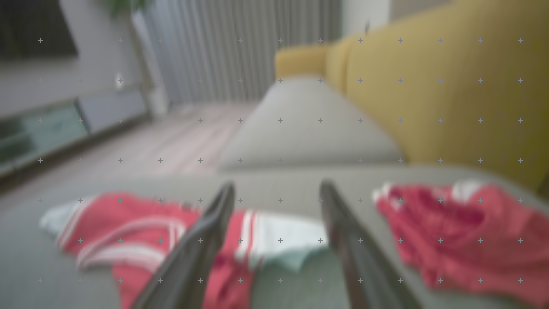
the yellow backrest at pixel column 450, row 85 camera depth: 440 millimetres
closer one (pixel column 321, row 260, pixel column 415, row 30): pixel column 321, row 260
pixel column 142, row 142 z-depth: 2032 millimetres
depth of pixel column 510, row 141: 445 millimetres
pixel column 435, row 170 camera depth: 397 millimetres
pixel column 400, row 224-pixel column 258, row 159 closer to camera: pixel column 400, row 224
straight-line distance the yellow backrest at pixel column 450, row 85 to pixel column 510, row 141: 188 millimetres
